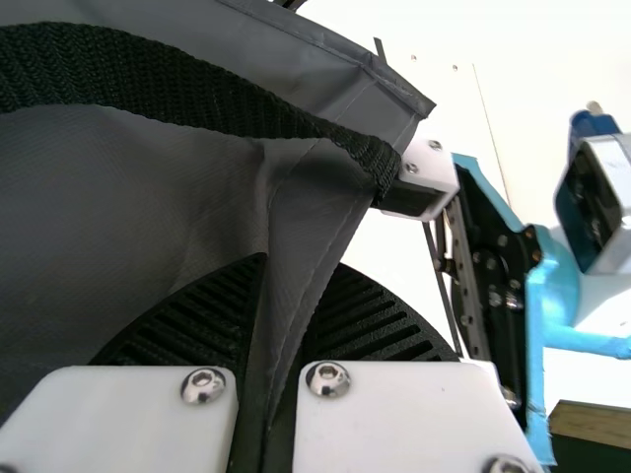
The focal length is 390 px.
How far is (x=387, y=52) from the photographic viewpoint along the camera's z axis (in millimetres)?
563

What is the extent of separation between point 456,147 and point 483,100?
17.6 cm

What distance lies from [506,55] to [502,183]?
0.236m

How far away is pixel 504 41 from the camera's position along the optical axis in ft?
2.245

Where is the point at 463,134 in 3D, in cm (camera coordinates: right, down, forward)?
(25.8, -16.7, 66.5)

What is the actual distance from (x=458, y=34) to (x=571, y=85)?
0.211 metres

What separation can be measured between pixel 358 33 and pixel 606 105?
1.376 ft

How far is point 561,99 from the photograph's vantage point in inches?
25.61

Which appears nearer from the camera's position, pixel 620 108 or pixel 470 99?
pixel 620 108

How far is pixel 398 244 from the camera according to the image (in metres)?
0.498

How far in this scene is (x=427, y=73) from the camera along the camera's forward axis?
62.3cm

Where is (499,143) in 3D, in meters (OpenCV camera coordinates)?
(0.353, -0.167, 0.734)

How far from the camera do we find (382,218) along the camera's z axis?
0.485 metres

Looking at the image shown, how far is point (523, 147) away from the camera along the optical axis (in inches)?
27.77

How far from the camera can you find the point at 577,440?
6.578ft

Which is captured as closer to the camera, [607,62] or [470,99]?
[607,62]

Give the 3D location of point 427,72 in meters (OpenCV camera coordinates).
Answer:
(0.182, -0.258, 0.623)

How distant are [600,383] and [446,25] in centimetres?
67.3

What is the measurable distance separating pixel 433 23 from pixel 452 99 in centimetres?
14.4

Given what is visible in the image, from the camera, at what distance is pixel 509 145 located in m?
0.722
